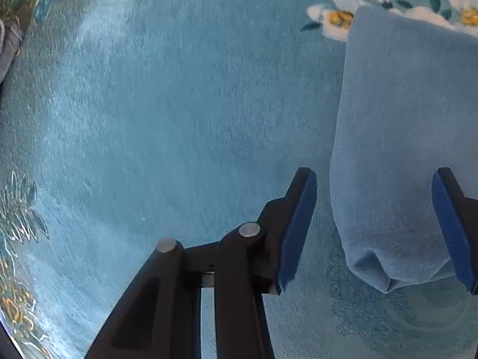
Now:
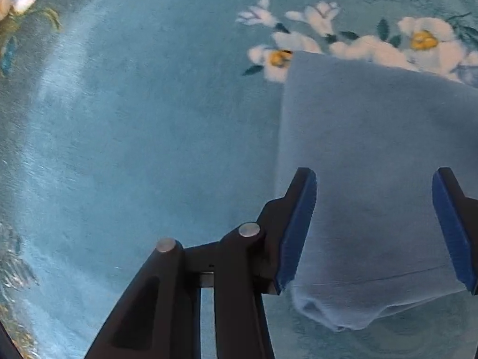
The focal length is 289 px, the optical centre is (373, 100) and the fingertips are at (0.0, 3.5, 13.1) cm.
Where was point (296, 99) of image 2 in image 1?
[360, 51]
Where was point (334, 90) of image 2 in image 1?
[397, 46]
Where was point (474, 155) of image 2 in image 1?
out of view
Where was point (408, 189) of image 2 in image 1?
[466, 145]
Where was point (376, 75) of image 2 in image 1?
[437, 36]
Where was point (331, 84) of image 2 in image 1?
[394, 40]
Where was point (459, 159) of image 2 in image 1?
out of view
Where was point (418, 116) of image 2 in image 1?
[474, 78]
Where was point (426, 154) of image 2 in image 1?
out of view
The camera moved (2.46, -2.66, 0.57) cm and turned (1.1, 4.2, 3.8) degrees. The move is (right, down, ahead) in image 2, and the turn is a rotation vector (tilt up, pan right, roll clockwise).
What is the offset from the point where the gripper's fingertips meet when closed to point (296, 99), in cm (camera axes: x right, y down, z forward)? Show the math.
Same point in image 1: (360, 51)
Lens distortion: small
Without the rotation = (360, 51) rotated by (-1.1, -4.2, -3.8) degrees = (336, 58)
Disparity in y = 58 - 99 = -41 px
Pixels from centre = 58 - 100 = -42 px
Depth = (focal length × move down - pixels from centre × move ahead) / disparity = (289 × (-2.66) - (-42) × 0.57) / (-41) = (-768.74 - (-23.94)) / (-41) = -744.8 / (-41) = 18.2 cm
Right of the camera ≈ -5.0 cm
Down from the camera ≈ 0.0 cm
Offset = (right, down, depth) - fingertips = (-5.0, 0.0, 18.2) - (0.0, 3.5, 13.1) = (-5.0, -3.5, 5.1) cm
Would the fingertips close on that exact spot? no
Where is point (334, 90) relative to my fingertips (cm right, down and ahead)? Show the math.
Same point in image 1: (397, 46)
Lens distortion: small
Without the rotation = (397, 46) rotated by (-1.1, -4.2, -3.8) degrees = (372, 51)
Disparity in y = 51 - 90 = -39 px
Pixels from centre = 51 - 100 = -49 px
Depth = (focal length × move down - pixels from centre × move ahead) / disparity = (289 × (-2.66) - (-49) × 0.57) / (-39) = (-768.74 - (-27.93)) / (-39) = -740.81 / (-39) = 19.0 cm
Right of the camera = (x - centre x) × depth / focal length = (334 - 373) × 19.0 / 289 = -2.6 cm
Down from the camera = (y - centre y) × depth / focal length = (90 - 100) × 19.0 / 289 = -0.7 cm
Offset = (right, down, depth) - fingertips = (-2.6, -0.7, 19.0) - (0.0, 3.5, 13.1) = (-2.6, -4.2, 5.9) cm
Would the fingertips close on that exact spot? no
